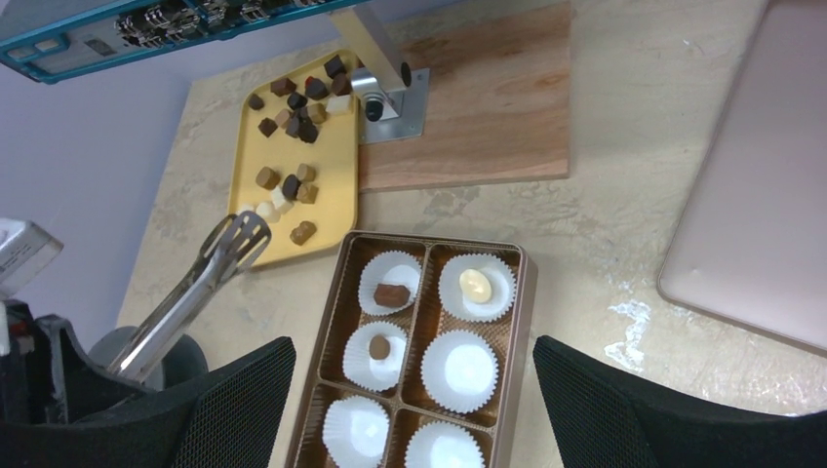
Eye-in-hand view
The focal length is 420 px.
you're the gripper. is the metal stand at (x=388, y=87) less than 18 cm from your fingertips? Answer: No.
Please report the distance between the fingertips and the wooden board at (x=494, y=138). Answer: I'd put it at 15 in.
